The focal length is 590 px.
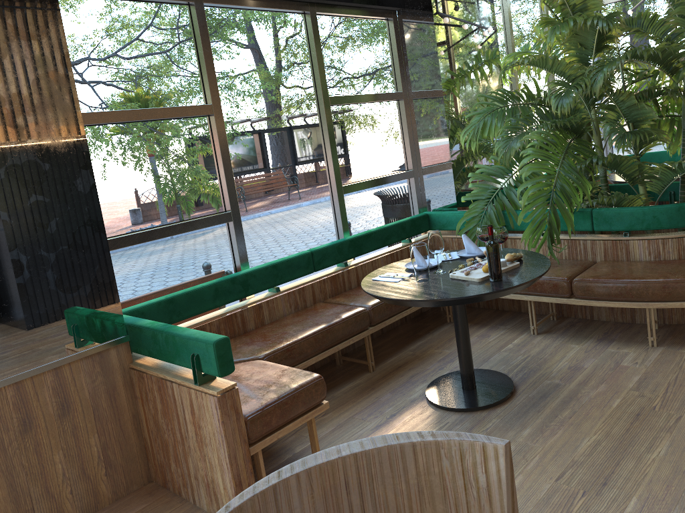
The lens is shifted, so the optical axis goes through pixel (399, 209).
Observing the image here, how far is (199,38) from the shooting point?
3.75 m

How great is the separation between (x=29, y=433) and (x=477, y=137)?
3.59 m

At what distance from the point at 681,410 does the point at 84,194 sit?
3.14 metres

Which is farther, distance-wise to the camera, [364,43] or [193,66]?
[364,43]

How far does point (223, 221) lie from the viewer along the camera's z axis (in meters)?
3.84

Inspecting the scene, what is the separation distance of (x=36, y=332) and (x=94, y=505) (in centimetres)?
90

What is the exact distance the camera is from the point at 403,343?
4.52 meters

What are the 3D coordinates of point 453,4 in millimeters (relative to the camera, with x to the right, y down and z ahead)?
(470, -1793, 5195)

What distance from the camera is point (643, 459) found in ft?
8.72

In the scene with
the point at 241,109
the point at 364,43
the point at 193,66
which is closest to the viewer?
the point at 193,66

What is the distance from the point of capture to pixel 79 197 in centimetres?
281

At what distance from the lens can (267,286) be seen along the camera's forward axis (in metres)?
3.91

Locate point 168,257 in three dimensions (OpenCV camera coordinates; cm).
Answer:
(-140, 29, 361)

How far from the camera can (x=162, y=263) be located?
358cm

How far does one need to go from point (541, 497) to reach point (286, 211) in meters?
2.60

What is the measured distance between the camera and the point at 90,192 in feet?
9.35

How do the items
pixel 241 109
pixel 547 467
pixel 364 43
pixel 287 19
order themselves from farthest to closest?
pixel 364 43 → pixel 287 19 → pixel 241 109 → pixel 547 467

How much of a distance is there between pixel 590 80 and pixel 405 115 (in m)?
1.66

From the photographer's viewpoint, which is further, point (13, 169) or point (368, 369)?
point (368, 369)

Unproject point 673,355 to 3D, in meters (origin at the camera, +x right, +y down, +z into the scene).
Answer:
(1.70, 0.90, 3.67)

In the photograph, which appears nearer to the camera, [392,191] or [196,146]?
[196,146]

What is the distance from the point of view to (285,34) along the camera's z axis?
14.2 ft

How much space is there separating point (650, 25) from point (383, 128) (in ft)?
7.58
